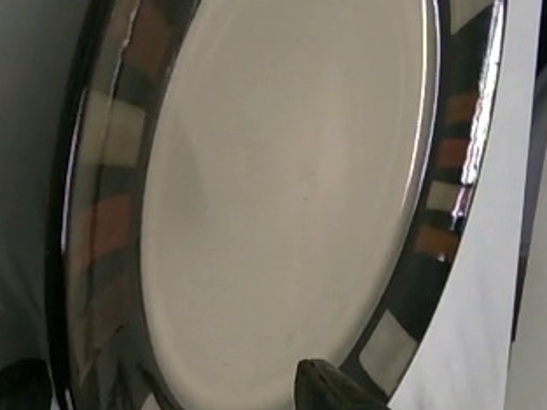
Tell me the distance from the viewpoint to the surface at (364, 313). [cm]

The camera is 26.1 cm from the surface at (364, 313).

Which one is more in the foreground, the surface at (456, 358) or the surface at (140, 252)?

The surface at (140, 252), by the look of it.

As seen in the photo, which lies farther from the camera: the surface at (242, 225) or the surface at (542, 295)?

The more distant is the surface at (542, 295).

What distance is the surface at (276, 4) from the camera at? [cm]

The depth is 17.7 cm.

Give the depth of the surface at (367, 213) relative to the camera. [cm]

Its depth is about 24.9 cm.

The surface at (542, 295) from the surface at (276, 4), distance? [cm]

Looks like 50.8 cm.

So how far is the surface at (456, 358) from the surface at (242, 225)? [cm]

Looks like 31.4 cm.

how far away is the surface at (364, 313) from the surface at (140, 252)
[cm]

roughly 13.5 cm

